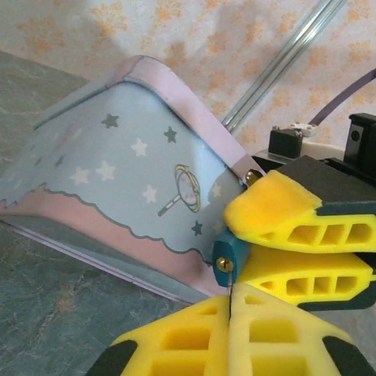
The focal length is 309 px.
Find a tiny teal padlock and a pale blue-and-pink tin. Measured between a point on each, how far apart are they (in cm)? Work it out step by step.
Tiny teal padlock: at (232, 252), depth ≈ 12.3 cm
Pale blue-and-pink tin: at (113, 172), depth ≈ 11.2 cm
Gap in the image plane ≈ 5.4 cm
Depth gap = 12.3 - 11.2 = 1.1 cm
Straight-line distance = √(gap in the image plane² + depth gap²) = √(5.4² + 1.1²) = 5.5 cm
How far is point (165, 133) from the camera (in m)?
0.126
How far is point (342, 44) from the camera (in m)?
0.691
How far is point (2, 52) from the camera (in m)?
0.382
